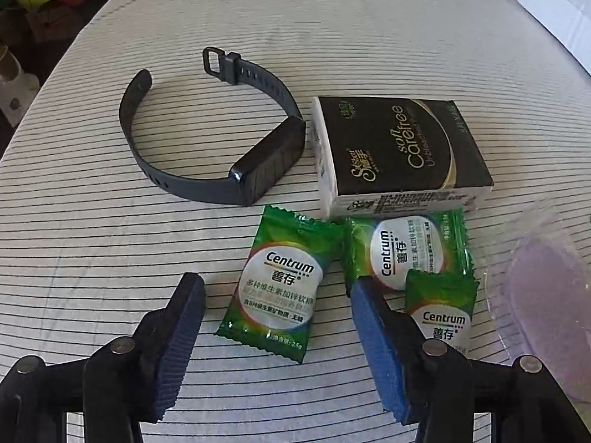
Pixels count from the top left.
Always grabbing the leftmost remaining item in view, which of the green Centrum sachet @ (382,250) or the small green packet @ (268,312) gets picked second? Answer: The green Centrum sachet.
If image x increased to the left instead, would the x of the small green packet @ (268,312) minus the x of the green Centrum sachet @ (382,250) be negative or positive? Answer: Positive.
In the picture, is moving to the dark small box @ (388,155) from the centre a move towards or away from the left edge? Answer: Away from.
